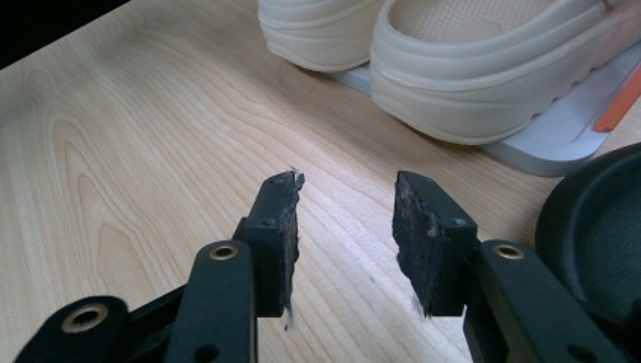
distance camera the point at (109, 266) ~185 mm.
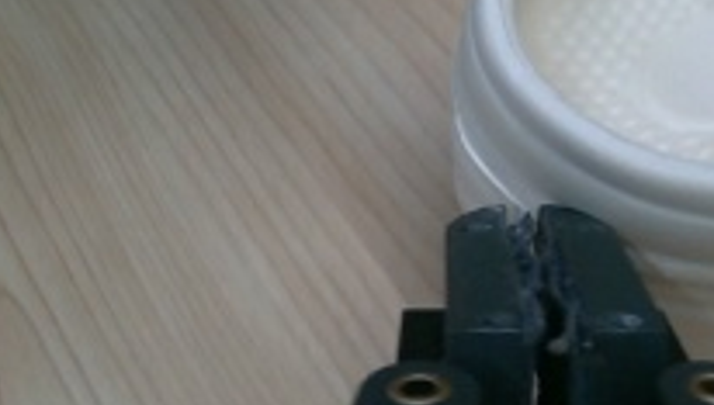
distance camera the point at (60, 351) ~166 mm.
